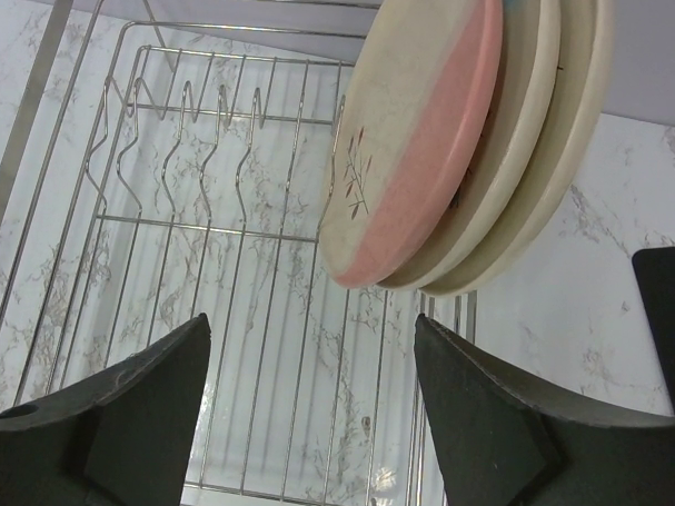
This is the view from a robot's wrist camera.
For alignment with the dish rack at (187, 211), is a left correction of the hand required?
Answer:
Yes
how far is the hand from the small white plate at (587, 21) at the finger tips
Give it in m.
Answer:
0.166 m
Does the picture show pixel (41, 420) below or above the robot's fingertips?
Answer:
Below
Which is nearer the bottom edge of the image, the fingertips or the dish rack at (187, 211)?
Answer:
The fingertips
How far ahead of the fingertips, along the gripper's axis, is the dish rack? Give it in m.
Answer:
0.212 m
